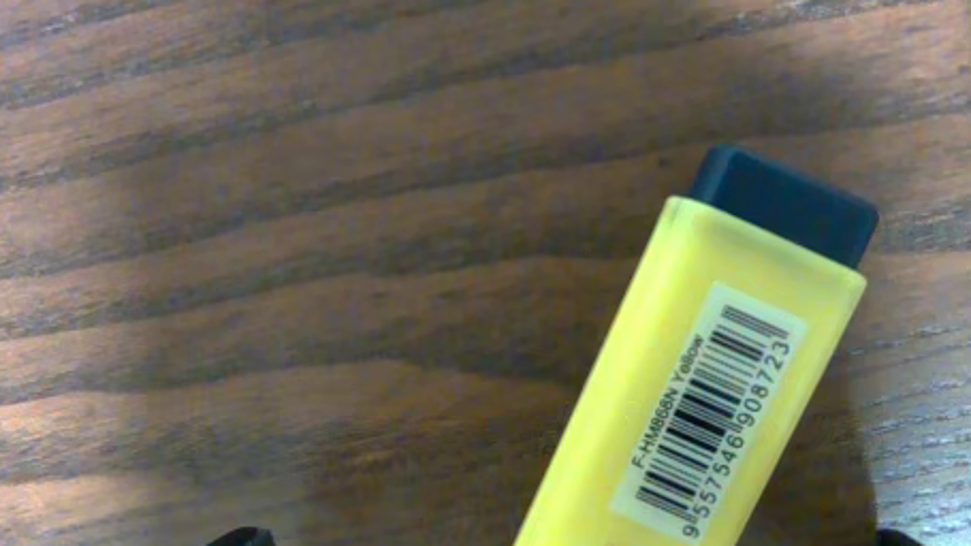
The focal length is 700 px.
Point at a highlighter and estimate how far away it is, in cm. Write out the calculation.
Position in the image: (750, 286)
Endpoints: (573, 416), (758, 498)
Size in the image = sqrt((758 - 573)^2 + (498 - 416)^2) = 202 px
Actual size: about 2.4 cm
Depth = focal length * actual size / size in the image = 700 * 2.4 / 202 = 8.3 cm
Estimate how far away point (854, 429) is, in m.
0.096
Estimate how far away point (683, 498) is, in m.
0.083
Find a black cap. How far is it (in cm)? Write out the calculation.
Position in the image: (805, 212)
Endpoints: (703, 166), (869, 239)
Size in the image = sqrt((869 - 703)^2 + (239 - 166)^2) = 181 px
Actual size: about 2.1 cm
Depth = focal length * actual size / size in the image = 700 * 2.1 / 181 = 8.1 cm
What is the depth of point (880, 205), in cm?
9.2
